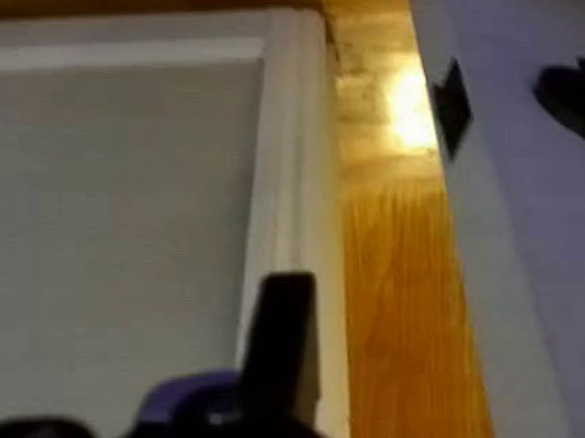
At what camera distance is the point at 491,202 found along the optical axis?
13.68 inches

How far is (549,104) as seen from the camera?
1.394ft

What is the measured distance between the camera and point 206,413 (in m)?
0.12

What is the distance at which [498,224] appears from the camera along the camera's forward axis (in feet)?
1.09
